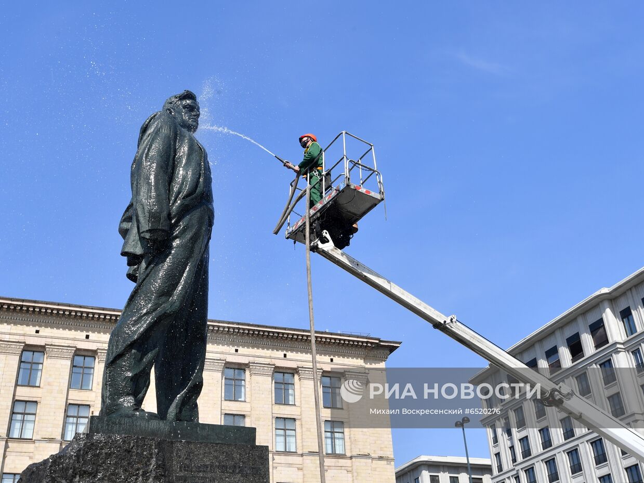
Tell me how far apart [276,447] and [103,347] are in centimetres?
1152

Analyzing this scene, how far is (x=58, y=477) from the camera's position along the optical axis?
425 cm

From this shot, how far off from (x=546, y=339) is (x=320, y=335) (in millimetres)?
26736

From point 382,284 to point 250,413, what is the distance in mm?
24685

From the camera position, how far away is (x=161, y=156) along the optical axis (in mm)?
5650

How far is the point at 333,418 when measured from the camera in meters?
42.2

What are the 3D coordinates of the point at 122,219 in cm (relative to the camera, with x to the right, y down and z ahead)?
(-172, -19, 599)

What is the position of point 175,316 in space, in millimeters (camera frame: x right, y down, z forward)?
(-1117, 573, 5292)

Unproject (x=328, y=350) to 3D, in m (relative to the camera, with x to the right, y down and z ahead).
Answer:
(0.40, 6.99, 44.15)

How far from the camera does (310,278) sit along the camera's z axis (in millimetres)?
12793

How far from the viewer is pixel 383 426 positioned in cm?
4314

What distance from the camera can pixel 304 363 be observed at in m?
43.7

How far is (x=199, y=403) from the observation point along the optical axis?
39403 millimetres

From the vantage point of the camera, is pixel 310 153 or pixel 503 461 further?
pixel 503 461

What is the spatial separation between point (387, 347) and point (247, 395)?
396 inches

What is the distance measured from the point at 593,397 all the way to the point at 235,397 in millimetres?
29857

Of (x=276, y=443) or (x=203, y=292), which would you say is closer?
(x=203, y=292)

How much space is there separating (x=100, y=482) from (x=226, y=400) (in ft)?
122

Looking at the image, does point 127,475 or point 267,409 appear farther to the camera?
point 267,409

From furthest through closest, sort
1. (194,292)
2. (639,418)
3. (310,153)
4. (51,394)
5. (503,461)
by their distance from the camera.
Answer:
(503,461)
(639,418)
(51,394)
(310,153)
(194,292)

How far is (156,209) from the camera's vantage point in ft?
17.5

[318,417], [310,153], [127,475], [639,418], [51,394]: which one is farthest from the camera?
[639,418]

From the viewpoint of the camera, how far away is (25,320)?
1540 inches
